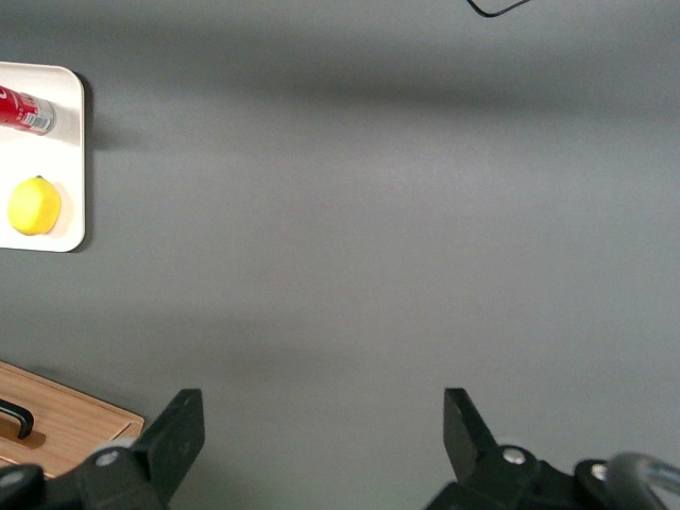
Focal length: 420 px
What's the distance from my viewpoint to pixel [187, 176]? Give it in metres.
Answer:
0.589 m.
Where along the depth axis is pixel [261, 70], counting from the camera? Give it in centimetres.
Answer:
57.4 cm.
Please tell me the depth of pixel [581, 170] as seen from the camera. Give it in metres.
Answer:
0.599 m.
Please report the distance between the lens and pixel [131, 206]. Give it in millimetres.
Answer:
594 mm.
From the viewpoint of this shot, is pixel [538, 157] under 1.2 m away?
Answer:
Yes.
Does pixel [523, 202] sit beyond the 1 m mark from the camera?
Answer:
No.
